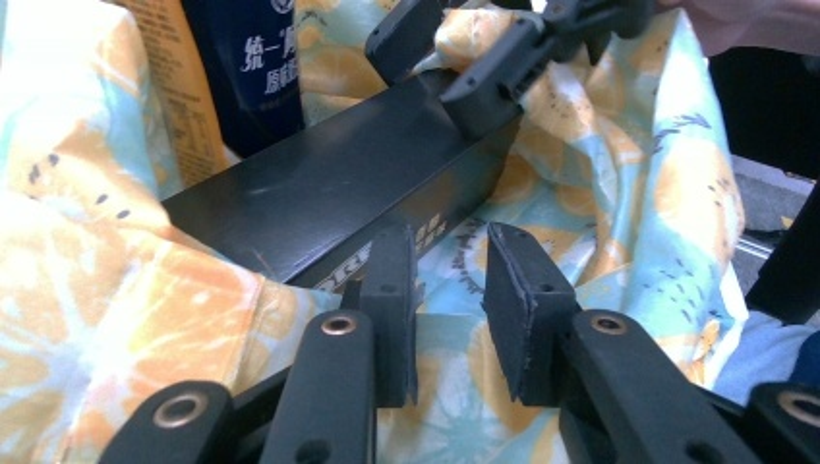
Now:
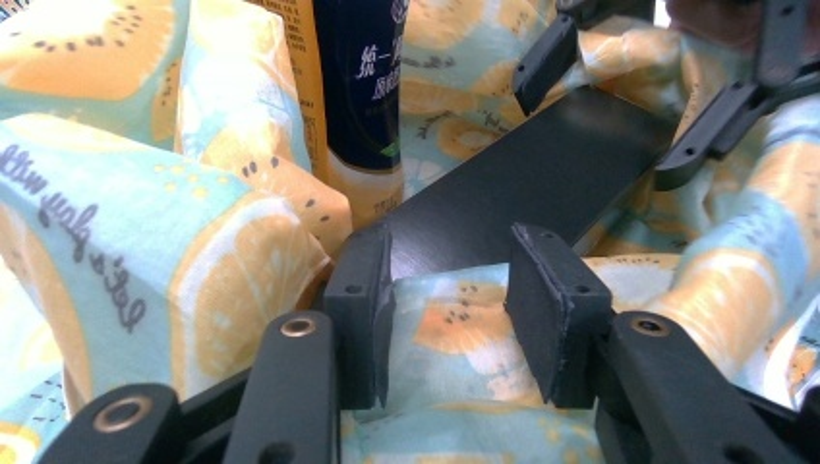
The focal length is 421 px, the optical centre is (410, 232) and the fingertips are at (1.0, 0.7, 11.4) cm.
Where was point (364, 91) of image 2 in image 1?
[255, 85]
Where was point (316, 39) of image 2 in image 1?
[189, 30]
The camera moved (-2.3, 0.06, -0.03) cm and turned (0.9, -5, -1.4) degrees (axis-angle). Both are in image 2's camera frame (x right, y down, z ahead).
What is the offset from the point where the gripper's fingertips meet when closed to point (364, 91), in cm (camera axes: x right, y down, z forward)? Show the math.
Same point in image 1: (255, 85)
Lens distortion: small
With the camera's turn undone = (255, 85) rotated by (-0.9, 5, 1.4) degrees = (300, 93)
Parallax in x = 300 - 364 = -64 px
Pixels from centre = 300 - 410 = -110 px
Depth = (focal length * move right - pixels from centre * move ahead) / parallax = (421 * (-2.3) - (-110) * (-0.03)) / (-64) = (-968.3 - 3.3) / (-64) = -971.6 / (-64) = 15.2 cm
Right of the camera = (x - centre x) * depth / focal length = (364 - 410) * 15.2 / 421 = -1.7 cm
Down from the camera = (y - centre y) * depth / focal length = (91 - 232) * 15.2 / 421 = -5.1 cm
From the fingertips = (right, down, depth) - fingertips = (-1.7, -5.1, 15.2) - (1.0, 0.7, 11.4) = (-2.7, -5.8, 3.8) cm
Is that point where the fingertips would close? no
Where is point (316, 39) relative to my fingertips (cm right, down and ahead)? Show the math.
Same point in image 1: (189, 30)
Lens distortion: small
With the camera's turn undone = (189, 30) rotated by (-0.9, 5, 1.4) degrees = (240, 41)
Parallax in x = 240 - 316 = -76 px
Pixels from centre = 240 - 410 = -170 px
Depth = (focal length * move right - pixels from centre * move ahead) / parallax = (421 * (-2.3) - (-170) * (-0.03)) / (-76) = (-968.3 - 5.1) / (-76) = -973.4 / (-76) = 12.8 cm
Right of the camera = (x - centre x) * depth / focal length = (316 - 410) * 12.8 / 421 = -2.9 cm
Down from the camera = (y - centre y) * depth / focal length = (39 - 232) * 12.8 / 421 = -5.9 cm
From the fingertips = (right, down, depth) - fingertips = (-2.9, -5.9, 12.8) - (1.0, 0.7, 11.4) = (-3.9, -6.6, 1.4) cm
Is that point where the fingertips would close? no
